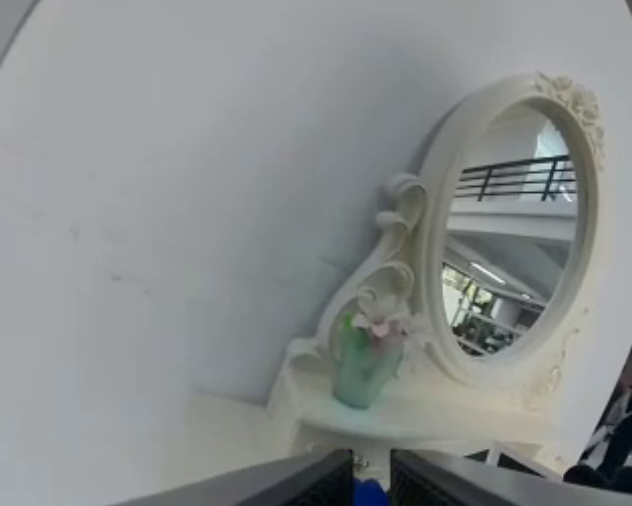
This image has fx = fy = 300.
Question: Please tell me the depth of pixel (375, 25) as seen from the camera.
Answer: Somewhere near 44.2 cm.

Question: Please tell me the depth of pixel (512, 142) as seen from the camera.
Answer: Somewhere near 50.9 cm.

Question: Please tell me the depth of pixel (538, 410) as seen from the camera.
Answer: Somewhere near 57.2 cm.

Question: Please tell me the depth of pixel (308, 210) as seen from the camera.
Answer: Somewhere near 46.2 cm.

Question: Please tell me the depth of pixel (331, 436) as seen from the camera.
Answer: Somewhere near 31.8 cm.

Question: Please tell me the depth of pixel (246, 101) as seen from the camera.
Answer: Somewhere near 42.9 cm.

